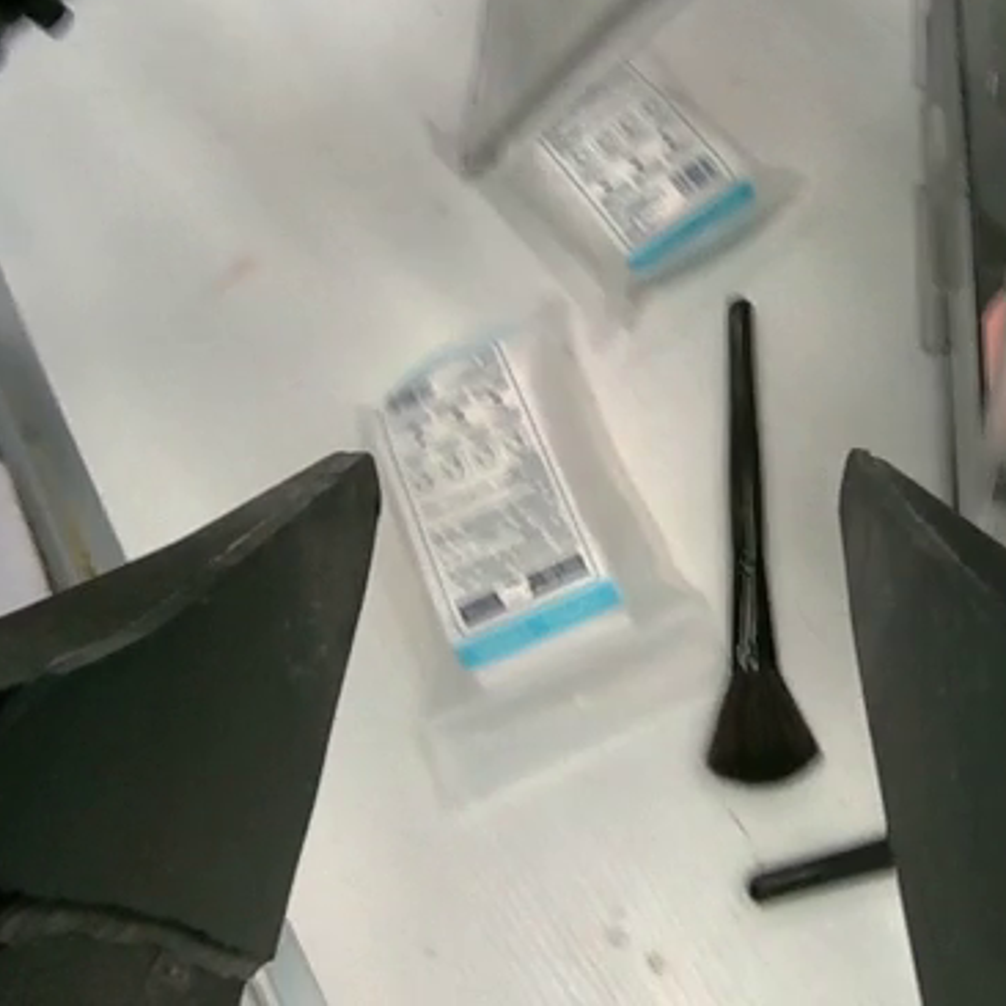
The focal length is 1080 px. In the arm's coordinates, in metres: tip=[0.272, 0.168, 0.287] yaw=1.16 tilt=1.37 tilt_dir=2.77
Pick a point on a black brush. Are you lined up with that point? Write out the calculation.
Black brush: at (765, 743)
Going straight down, the gripper lands at: (770, 750)
Gap right in the image ~ -0.002 m
Gap up in the image ~ 0.002 m
Image right, in the arm's axes = (cos(yaw), sin(yaw)) = (cos(1.16), sin(1.16)) = (0.399, 0.917)
Image up, in the arm's axes = (-sin(yaw), cos(yaw)) = (-0.917, 0.399)
Move = gap right * image right + gap up * image up = -0.002 * (0.399, 0.917) + 0.002 * (-0.917, 0.399) = (-0.003, -0.001) m
Goal = tip + move = (0.272, 0.168) + (-0.003, -0.001) = (0.269, 0.167) m
Length of the move = sqrt((-0.003)**2 + (-0.001)**2) = 0.003 m
Lined up (within 0.02 m)? 0.003 < 0.02, so yes
